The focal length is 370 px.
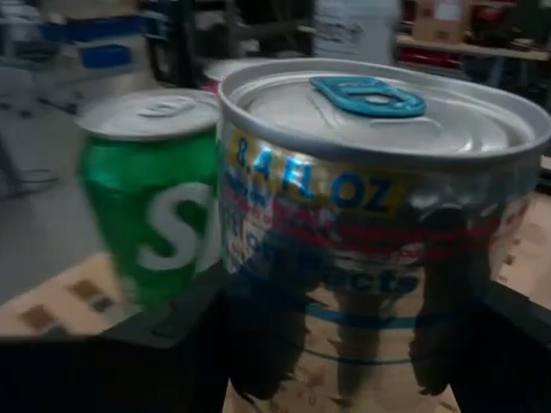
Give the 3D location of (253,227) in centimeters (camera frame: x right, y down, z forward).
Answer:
(-0.4, 0.4, 6.3)

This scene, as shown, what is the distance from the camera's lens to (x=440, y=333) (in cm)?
6.5

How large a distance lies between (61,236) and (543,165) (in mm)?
2095

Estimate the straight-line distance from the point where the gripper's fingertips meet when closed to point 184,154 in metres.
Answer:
0.065

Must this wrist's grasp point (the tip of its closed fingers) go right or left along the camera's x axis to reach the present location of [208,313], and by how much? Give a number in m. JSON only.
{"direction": "left", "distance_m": 0.032}

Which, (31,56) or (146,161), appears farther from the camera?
(31,56)

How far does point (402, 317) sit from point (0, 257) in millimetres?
2245

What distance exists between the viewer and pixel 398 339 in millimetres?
63

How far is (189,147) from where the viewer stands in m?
0.128

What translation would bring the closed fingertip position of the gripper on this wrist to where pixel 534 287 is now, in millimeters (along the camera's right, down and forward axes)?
(313, 84, 339)

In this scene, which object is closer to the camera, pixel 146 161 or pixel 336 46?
pixel 146 161

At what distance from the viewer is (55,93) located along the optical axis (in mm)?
4048

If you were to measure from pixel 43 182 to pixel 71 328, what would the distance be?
2.659m

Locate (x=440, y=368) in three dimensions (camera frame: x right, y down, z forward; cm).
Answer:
(3.3, 3.2, 7.1)

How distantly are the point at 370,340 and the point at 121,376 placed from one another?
39 mm

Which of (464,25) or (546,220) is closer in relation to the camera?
(546,220)

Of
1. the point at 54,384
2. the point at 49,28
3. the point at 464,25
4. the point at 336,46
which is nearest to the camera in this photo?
the point at 54,384

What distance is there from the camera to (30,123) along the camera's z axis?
11.057 feet

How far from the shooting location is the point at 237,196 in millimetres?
64

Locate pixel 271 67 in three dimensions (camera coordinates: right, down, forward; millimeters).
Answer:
(-1, -30, 81)

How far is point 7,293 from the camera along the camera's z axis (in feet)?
5.438

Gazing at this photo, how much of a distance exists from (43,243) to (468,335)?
2232 mm

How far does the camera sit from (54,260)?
6.012ft

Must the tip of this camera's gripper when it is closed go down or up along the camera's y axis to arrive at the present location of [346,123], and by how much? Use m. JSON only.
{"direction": "up", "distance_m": 0.034}

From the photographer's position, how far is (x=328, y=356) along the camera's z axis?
0.065 meters

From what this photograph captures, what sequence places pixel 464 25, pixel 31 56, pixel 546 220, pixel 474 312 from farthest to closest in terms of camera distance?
pixel 31 56 → pixel 464 25 → pixel 546 220 → pixel 474 312

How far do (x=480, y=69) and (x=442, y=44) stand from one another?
1.847 feet
